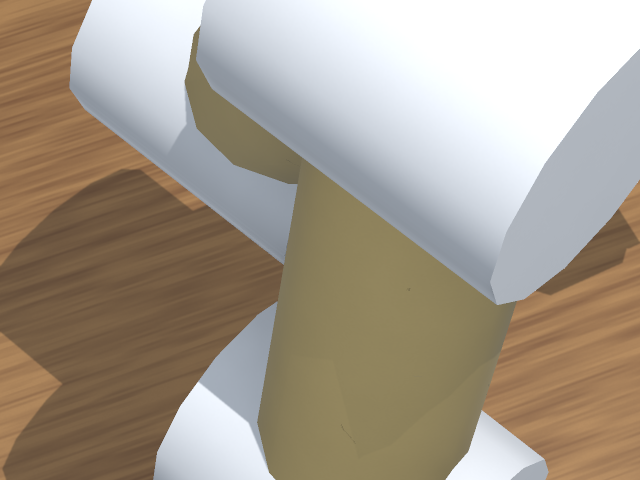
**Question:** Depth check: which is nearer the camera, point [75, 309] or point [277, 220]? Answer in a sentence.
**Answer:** The closer one is point [277, 220].

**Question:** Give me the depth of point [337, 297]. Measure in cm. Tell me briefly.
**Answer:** Looks like 58.6 cm.

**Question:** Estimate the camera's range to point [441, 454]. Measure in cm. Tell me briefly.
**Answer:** About 64.9 cm from the camera.

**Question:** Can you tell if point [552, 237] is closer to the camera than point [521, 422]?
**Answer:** yep

